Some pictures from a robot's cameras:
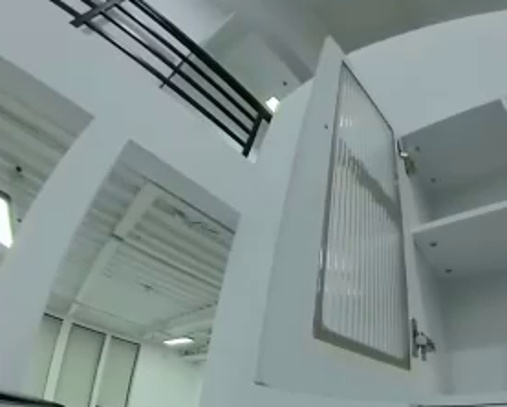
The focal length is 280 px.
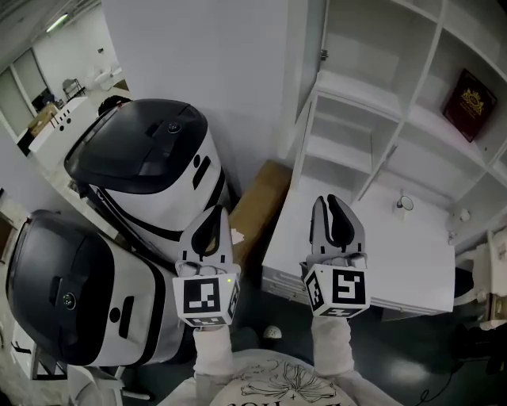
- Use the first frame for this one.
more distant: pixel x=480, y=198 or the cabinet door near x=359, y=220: pixel x=480, y=198
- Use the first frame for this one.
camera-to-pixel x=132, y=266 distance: 3.22 meters
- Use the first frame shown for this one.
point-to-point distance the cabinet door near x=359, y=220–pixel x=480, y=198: 0.55 meters
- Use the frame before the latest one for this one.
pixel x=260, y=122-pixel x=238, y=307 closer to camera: pixel x=238, y=307
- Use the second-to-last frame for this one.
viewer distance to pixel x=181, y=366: 6.08 meters
